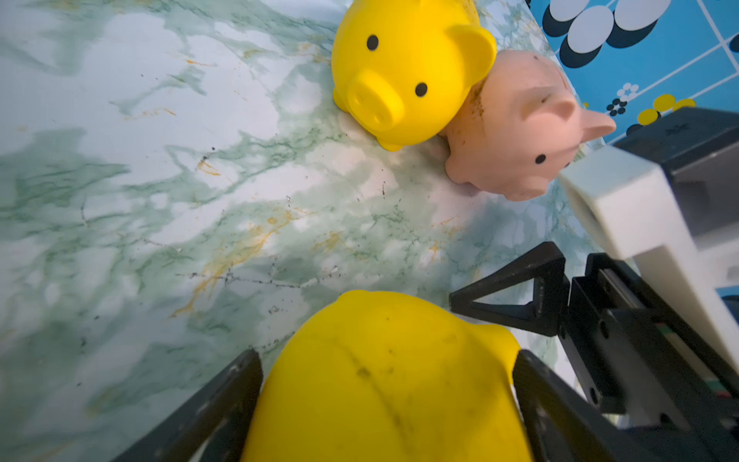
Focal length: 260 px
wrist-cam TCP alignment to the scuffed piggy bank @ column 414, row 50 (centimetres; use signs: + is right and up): [2, 10]
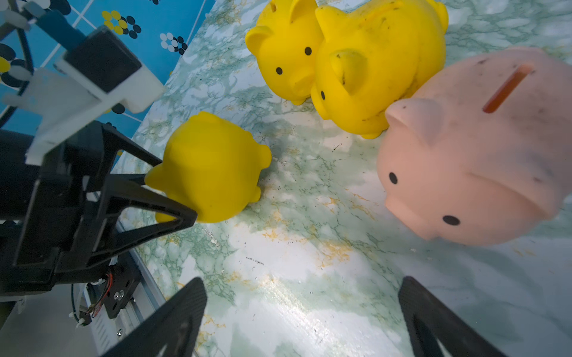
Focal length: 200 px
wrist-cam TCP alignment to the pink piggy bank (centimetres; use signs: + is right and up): [8, 5]
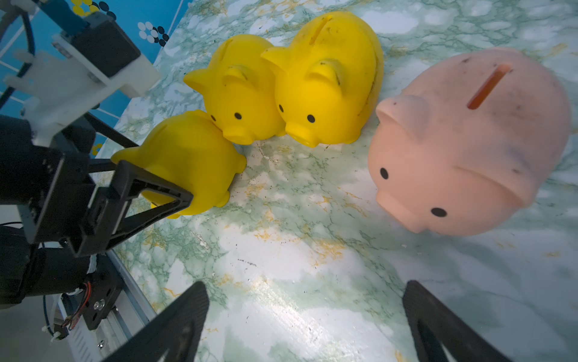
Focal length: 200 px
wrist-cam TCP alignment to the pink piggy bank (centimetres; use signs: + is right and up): [9, 6]
